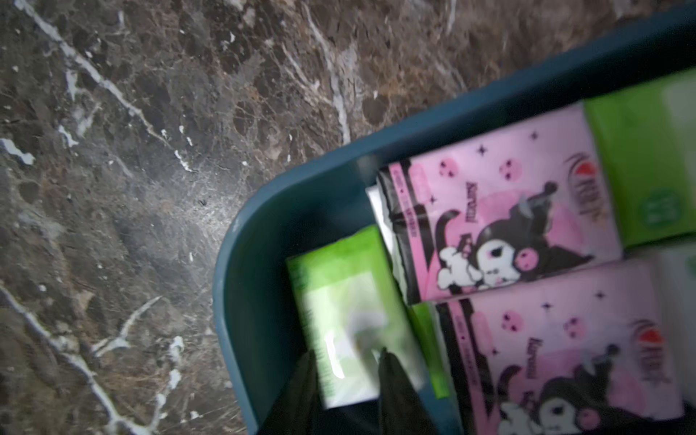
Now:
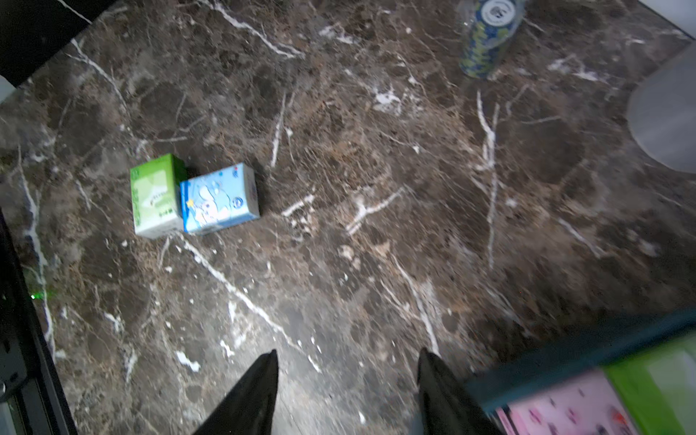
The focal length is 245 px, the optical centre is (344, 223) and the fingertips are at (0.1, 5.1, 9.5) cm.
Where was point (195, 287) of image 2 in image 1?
[19, 47]
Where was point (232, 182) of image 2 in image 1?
out of view
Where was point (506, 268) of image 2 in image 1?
[471, 31]
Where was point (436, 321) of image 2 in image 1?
[354, 108]
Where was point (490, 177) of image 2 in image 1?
out of view
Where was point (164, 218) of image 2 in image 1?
out of view
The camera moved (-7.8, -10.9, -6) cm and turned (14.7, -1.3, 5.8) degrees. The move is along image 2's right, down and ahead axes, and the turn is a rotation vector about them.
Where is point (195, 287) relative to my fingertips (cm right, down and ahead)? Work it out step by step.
Match in image 1: (19, 47)
Lens distortion: small
With the camera's turn undone = (19, 47) rotated by (-14.7, 1.3, -5.8) degrees = (59, 159)
Disparity in x = 59 − 195 = -136 px
Pixels from centre = 59 − 344 = -285 px
Depth = (focal length × move right − pixels from centre × move ahead) ÷ disparity = (245 × (-7.8) − (-285) × (-6)) ÷ (-136) = (-1911 − 1710) ÷ (-136) = -3621 ÷ (-136) = 26.6 cm
Right of the camera ≈ -16.2 cm
Down from the camera ≈ 6.5 cm
Offset = (right, down, depth) − fingertips = (-16.2, 6.5, 26.6) − (0.1, 5.1, 9.5) = (-16.3, 1.4, 17.1) cm
Between the fingers? no
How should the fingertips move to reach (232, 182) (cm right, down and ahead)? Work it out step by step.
Match in image 1: out of view, so can't triangulate
Depth by eye ≈ 24.6 cm
Right of the camera ≈ -11.3 cm
Down from the camera ≈ -3.8 cm
Offset = (right, down, depth) − fingertips = (-11.3, -3.8, 24.6) − (0.1, 5.1, 9.5) = (-11.4, -8.9, 15.1) cm
Between the fingers? no
